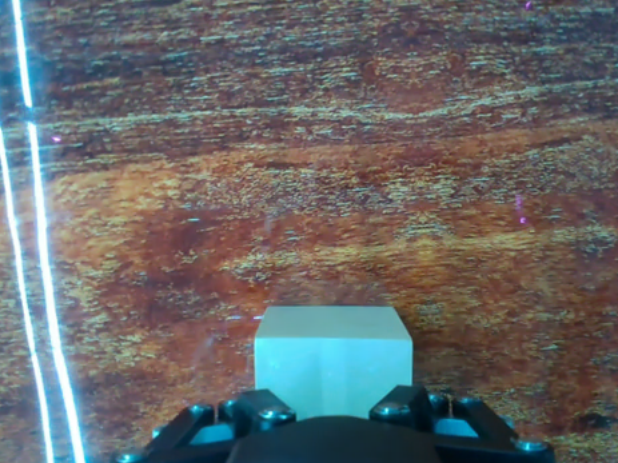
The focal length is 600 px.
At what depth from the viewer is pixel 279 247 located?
27.8cm

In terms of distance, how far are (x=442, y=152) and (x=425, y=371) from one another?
0.337 ft

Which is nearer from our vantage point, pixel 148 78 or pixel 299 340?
pixel 299 340

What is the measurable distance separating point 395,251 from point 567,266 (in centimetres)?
8.1

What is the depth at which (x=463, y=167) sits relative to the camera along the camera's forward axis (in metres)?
0.27

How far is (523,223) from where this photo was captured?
0.27 meters

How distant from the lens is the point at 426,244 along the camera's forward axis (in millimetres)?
277

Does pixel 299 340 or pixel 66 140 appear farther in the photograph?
pixel 66 140

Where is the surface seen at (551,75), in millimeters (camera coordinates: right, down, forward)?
(110, -71, 269)

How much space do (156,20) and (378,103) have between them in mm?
104

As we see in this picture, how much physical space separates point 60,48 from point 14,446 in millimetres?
182

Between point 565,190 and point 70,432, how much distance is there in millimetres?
255

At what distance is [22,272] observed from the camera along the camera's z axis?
281 millimetres

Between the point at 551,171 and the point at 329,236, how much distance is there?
4.21 inches

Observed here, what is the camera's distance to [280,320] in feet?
0.69

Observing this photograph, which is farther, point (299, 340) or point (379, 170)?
point (379, 170)

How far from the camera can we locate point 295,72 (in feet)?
0.89

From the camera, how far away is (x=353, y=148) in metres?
0.27

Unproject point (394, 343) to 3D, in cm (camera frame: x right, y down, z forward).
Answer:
(2.6, 3.4, 18.2)

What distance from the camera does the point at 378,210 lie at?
0.28 meters

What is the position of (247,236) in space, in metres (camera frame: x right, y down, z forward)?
(-0.028, 0.002, 0.278)
